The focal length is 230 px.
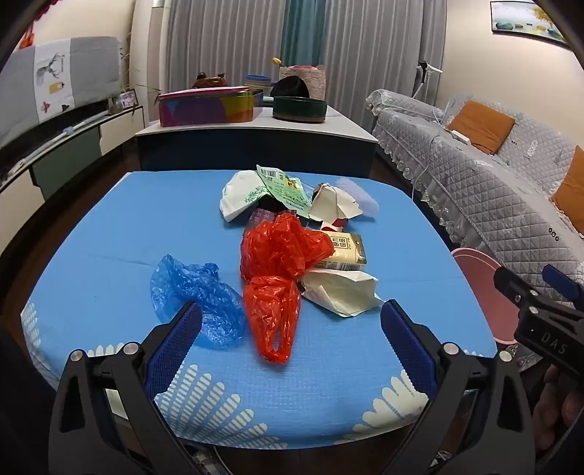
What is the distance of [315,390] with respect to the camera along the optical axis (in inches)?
6.34

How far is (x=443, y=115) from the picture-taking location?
1.462 meters

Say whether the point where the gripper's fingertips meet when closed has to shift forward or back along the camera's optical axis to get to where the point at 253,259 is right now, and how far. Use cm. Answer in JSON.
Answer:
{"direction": "forward", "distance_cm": 8.0}

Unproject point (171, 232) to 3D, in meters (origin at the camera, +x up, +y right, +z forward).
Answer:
(0.009, -0.180, 0.300)

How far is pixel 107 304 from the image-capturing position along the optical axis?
0.190m

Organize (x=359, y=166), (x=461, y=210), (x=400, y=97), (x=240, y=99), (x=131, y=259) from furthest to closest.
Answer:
(x=400, y=97)
(x=461, y=210)
(x=359, y=166)
(x=240, y=99)
(x=131, y=259)

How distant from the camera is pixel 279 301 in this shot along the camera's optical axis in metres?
0.188

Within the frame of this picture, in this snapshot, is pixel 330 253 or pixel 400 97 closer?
pixel 330 253

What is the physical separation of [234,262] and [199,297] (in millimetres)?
83

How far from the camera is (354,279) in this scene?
0.714 feet

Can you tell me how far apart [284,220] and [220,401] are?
172 mm

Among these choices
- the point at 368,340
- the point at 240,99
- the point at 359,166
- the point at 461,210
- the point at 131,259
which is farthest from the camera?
the point at 461,210

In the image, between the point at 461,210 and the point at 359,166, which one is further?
the point at 461,210

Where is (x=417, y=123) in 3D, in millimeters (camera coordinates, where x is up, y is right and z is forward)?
(714, 782, 1112)

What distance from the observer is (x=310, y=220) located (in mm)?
350

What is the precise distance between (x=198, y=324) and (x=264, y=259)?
0.112 metres

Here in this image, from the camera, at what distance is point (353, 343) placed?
200 mm

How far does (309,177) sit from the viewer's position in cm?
46.8

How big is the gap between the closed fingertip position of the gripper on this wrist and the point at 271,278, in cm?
7.8

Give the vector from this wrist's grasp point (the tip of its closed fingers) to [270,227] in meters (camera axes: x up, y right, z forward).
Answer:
(0.045, -0.020, 0.080)

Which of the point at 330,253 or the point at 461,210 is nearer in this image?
the point at 330,253

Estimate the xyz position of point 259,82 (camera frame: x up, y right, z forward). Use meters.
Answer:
(0.670, -0.142, 0.791)

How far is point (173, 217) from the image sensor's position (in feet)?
1.078

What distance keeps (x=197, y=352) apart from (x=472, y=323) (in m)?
0.333

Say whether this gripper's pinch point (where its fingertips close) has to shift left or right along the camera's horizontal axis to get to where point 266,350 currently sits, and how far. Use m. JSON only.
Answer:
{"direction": "left", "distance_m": 0.020}

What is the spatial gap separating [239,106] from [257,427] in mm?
545

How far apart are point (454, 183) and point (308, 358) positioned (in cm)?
94.9
